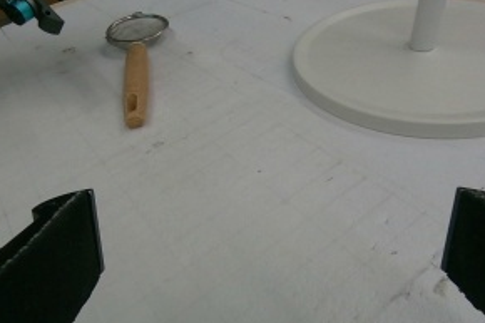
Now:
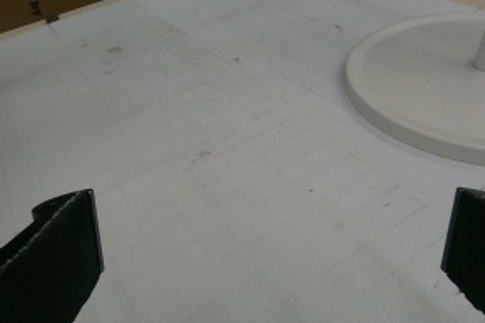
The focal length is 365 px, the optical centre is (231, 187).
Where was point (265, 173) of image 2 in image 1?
[216, 158]
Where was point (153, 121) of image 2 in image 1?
[107, 116]
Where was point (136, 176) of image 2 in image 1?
[91, 170]
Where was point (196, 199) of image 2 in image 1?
[150, 188]
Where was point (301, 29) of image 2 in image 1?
[253, 21]
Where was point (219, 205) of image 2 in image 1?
[173, 191]
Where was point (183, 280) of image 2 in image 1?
[137, 263]
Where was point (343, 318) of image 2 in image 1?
[289, 285]
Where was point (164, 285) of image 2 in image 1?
[119, 270]
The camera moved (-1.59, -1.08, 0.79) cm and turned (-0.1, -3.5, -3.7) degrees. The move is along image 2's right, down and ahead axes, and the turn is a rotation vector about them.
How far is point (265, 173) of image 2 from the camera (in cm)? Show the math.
Same point in image 1: (216, 158)
Lens distortion: small
Without the rotation = (216, 158) rotated by (0.1, 3.5, 3.7) degrees = (240, 157)
Shift in x = 240 - 265 = -25 px
Pixels from centre = 240 - 231 = 9 px
Depth = (focal length · move right - pixels from centre · move ahead) / shift = (365 · (-1.59) - 9 · 0.79) / (-25) = (-580.35 - 7.11) / (-25) = -587.46 / (-25) = 23.5 cm
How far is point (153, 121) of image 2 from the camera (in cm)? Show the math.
Same point in image 1: (107, 116)
Lens distortion: small
Without the rotation = (107, 116) rotated by (0.1, 3.5, 3.7) degrees = (136, 110)
Shift in x = 136 - 153 = -17 px
Pixels from centre = 136 - 231 = -95 px
Depth = (focal length · move right - pixels from centre · move ahead) / shift = (365 · (-1.59) - (-95) · 0.79) / (-17) = (-580.35 - (-75.05)) / (-17) = -505.3 / (-17) = 29.7 cm
